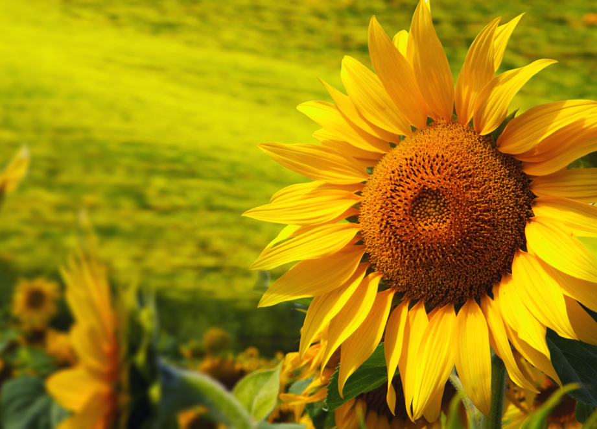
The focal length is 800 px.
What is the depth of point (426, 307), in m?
0.566
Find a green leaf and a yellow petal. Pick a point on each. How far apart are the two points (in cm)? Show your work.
Green leaf: at (359, 379), depth ≈ 57.4 cm
Yellow petal: at (412, 350), depth ≈ 53.9 cm
Gap across the image ≈ 4.2 cm
Depth gap = 57.4 - 53.9 = 3.5 cm
Straight-line distance = √(gap across the image² + depth gap²) = √(4.2² + 3.5²) = 5.5 cm
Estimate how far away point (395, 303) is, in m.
0.578
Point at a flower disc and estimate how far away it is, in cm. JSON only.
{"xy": [444, 214], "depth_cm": 54.3}
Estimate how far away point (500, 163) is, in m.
0.543
